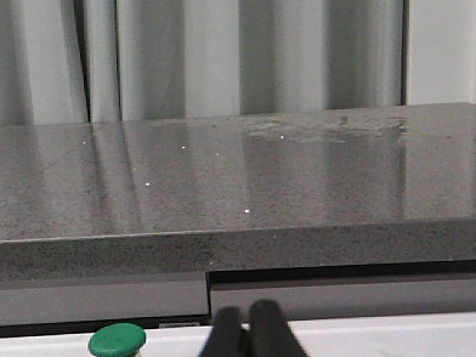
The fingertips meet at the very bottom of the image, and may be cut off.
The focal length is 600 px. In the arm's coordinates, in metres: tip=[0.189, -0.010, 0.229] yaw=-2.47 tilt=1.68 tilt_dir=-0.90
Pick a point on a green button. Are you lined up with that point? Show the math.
Green button: pixel (114, 343)
Spot straight below the gripper: below the image
Offset right in the image ≈ -0.100 m
Offset up in the image ≈ 0.256 m
Image right, in the arm's axes = (cos(yaw), sin(yaw)) = (cos(-2.47), sin(-2.47)) = (-0.783, -0.622)
Image up, in the arm's axes = (-sin(yaw), cos(yaw)) = (0.622, -0.783)
Move = offset right × image right + offset up × image up = -0.100 × (-0.783, -0.622) + 0.256 × (0.622, -0.783) = (0.238, -0.138) m
Goal = tip + move = (0.189, -0.010) + (0.238, -0.138) = (0.427, -0.148) m
Distance to move = √(0.238² + (-0.138)²) = 0.275 m
Lined up (within 0.02 m)? 0.275 ≥ 0.02, so no
